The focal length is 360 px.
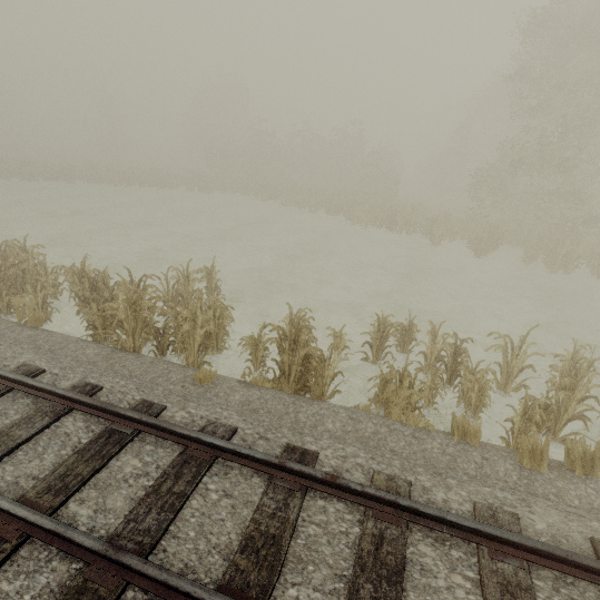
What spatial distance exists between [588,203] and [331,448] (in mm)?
18959

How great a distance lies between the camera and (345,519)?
411 cm

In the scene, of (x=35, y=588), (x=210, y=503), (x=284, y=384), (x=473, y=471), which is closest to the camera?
(x=35, y=588)

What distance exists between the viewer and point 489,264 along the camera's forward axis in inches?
695

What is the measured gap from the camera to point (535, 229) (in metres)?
18.7

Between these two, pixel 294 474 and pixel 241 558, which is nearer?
pixel 241 558

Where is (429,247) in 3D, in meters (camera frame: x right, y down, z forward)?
(7.48, -3.06, 20.35)

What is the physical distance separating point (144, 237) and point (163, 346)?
44.0 ft

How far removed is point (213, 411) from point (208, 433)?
0.55m

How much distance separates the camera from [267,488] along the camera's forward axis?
4.36m

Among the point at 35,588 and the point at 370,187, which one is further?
the point at 370,187

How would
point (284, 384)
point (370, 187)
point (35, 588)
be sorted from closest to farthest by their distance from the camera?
point (35, 588) < point (284, 384) < point (370, 187)

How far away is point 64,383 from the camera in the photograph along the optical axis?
603 cm

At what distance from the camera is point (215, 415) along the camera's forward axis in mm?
5521

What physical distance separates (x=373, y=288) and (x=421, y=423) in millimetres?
8765

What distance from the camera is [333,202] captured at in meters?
25.9

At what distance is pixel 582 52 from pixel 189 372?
2124 cm

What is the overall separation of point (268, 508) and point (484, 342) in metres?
8.66

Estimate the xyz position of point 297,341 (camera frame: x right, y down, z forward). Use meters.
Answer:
(-0.04, 0.78, 6.93)

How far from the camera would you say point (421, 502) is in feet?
14.2

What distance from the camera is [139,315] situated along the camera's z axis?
771cm

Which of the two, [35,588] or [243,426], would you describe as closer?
[35,588]

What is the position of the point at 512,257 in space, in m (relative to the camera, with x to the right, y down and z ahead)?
(11.55, -2.33, 18.99)
